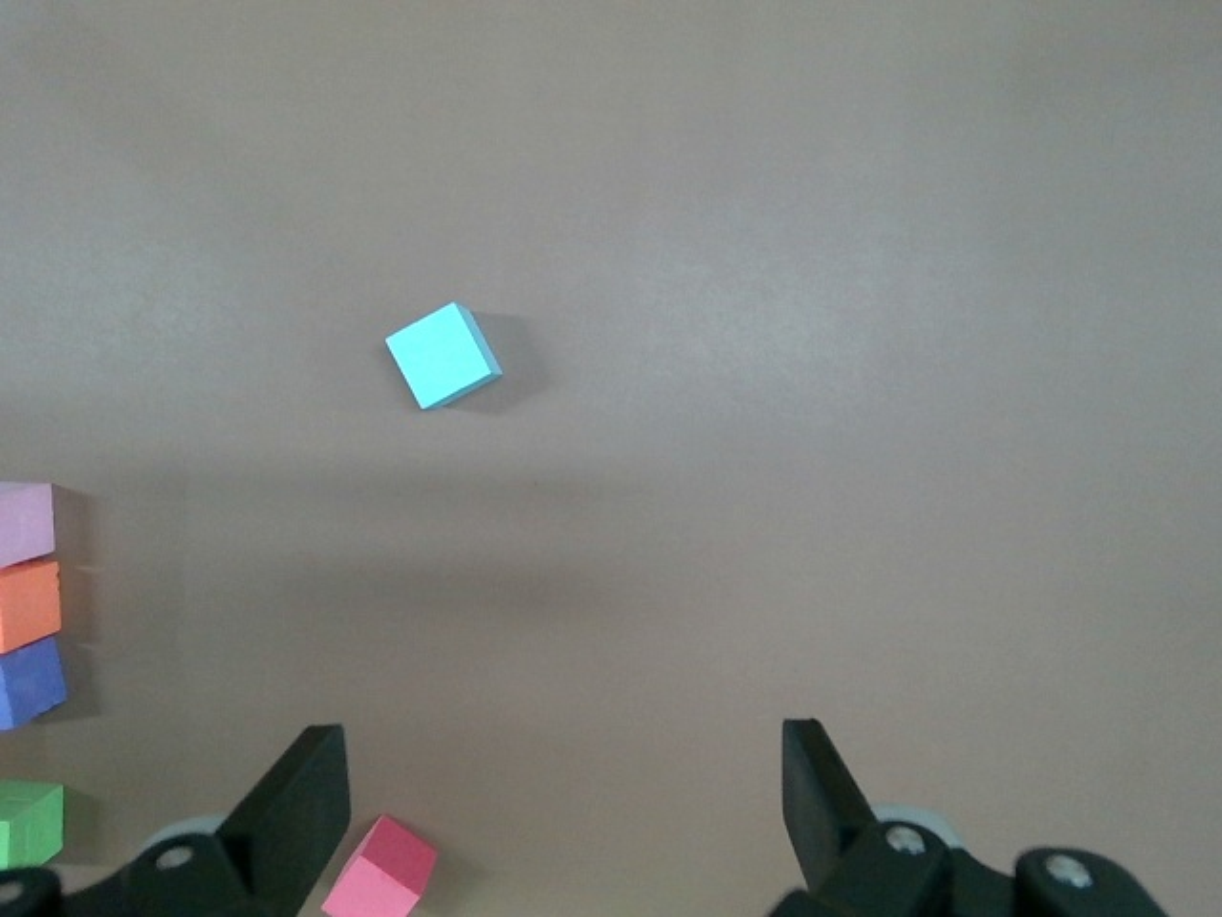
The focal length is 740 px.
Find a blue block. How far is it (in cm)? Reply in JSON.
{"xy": [443, 354], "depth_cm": 54.3}
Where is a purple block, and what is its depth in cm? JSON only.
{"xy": [27, 520], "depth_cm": 60.1}
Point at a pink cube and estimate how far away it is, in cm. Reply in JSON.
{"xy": [384, 879], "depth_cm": 59.2}
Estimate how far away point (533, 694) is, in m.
0.634
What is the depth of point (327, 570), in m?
0.626
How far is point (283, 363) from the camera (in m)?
0.610
